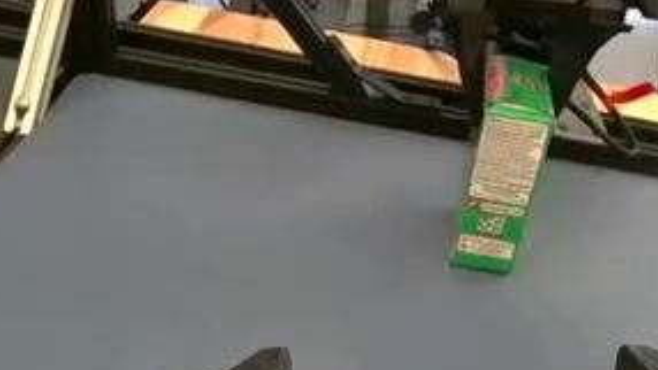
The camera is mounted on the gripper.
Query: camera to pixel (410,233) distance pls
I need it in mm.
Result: Around 524 millimetres.
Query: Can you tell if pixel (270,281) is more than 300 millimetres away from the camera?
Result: yes
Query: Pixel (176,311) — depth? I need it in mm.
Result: 433 millimetres from the camera.
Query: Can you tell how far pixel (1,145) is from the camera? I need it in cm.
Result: Depth: 55.4 centimetres.
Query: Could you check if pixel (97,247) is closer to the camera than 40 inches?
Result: yes
